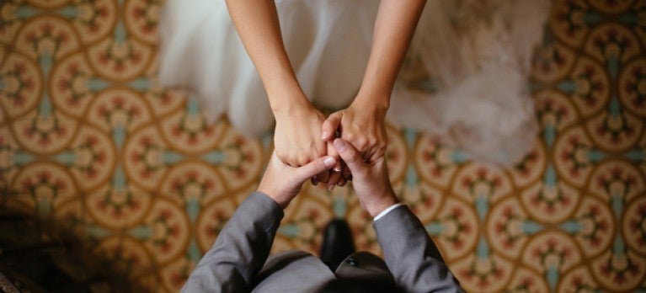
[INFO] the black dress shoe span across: 0.1 metres
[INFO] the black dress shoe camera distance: 2.3 metres
